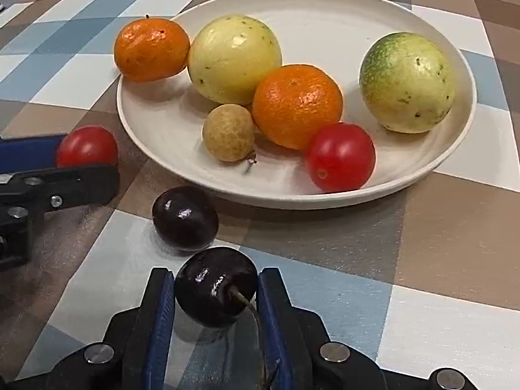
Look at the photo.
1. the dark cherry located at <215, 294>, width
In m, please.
Just about 0.024 meters.
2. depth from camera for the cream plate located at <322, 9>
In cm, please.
25.1 centimeters or so.
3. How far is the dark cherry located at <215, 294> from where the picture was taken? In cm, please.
11.6 centimeters or so.
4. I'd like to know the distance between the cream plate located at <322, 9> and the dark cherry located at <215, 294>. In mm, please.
Just about 224 millimeters.
